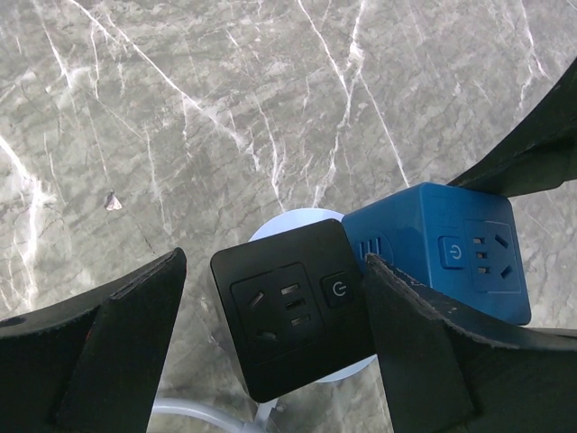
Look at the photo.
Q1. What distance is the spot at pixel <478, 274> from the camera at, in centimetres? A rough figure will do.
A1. Approximately 14 centimetres.

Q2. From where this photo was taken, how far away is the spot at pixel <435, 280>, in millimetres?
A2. Approximately 135 millimetres.

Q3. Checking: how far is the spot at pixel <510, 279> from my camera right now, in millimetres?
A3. Approximately 151 millimetres.

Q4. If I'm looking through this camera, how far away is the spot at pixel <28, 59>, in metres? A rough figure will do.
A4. Approximately 0.23 metres.

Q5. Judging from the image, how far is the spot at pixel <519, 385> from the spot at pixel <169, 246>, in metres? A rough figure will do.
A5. Approximately 0.20 metres.

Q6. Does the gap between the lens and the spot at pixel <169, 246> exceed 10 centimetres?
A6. Yes.

